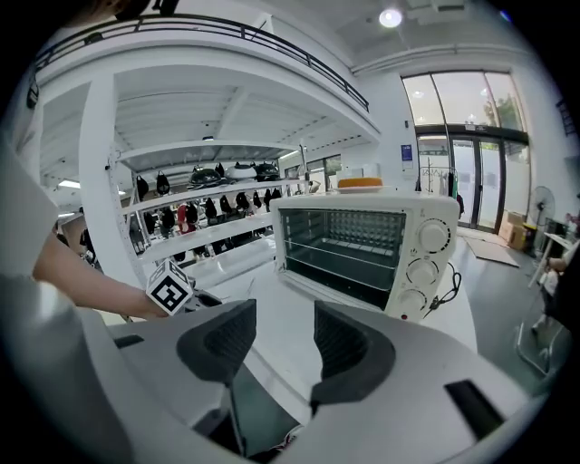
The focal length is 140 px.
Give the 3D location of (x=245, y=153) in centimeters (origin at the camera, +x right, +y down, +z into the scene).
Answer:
(-50.3, -93.9, 142.3)

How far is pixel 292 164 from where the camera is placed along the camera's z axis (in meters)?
5.421

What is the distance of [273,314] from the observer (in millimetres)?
319

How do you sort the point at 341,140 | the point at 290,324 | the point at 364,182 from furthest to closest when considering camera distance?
1. the point at 341,140
2. the point at 290,324
3. the point at 364,182

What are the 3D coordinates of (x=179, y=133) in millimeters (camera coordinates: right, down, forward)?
(-1952, -1809, 1737)

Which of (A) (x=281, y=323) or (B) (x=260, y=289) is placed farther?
(B) (x=260, y=289)

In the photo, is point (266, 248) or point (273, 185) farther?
point (266, 248)

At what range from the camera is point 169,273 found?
192 millimetres

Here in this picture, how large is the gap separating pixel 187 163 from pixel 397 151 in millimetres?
4584

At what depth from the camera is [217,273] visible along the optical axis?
1.259 metres

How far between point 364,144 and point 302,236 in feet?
14.811

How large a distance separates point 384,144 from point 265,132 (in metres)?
3.239

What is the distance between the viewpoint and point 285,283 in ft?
1.461

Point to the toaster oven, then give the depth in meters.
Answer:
[367, 246], 0.455 meters

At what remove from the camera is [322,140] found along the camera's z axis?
12.033 ft

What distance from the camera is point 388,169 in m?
3.102

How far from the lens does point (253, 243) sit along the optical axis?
1.949 m

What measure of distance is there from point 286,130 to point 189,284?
3.613m
